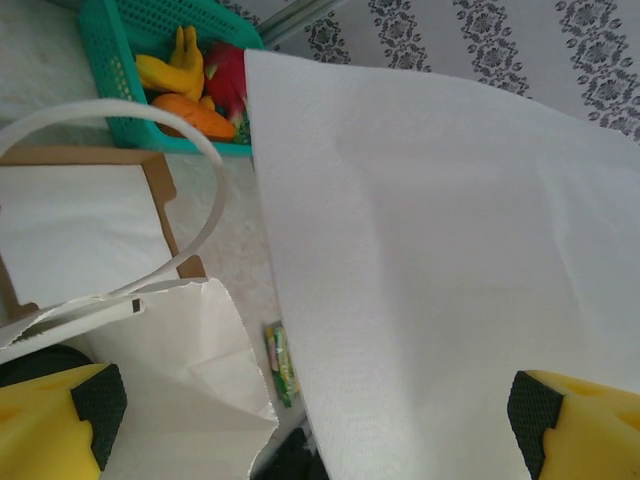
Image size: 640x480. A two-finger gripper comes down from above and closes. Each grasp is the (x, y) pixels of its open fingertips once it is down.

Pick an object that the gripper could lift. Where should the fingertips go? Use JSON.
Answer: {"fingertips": [[164, 250], [177, 271]]}

